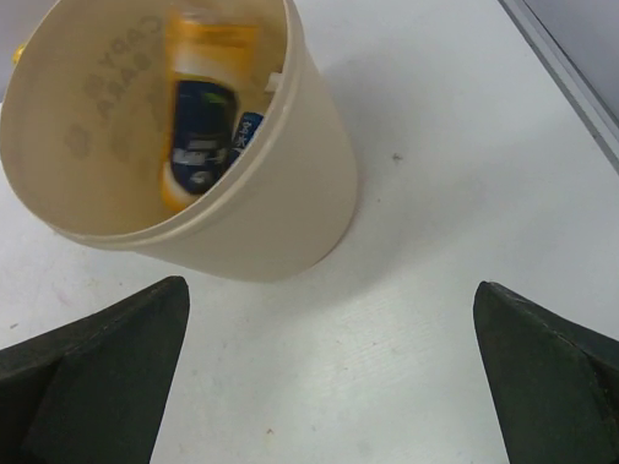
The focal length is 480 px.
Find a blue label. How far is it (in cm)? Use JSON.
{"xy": [207, 107], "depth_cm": 39.7}
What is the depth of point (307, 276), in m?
0.51
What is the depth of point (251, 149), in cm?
28.0
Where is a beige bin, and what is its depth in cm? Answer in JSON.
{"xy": [81, 137], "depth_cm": 41.3}
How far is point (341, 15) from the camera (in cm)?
59.1
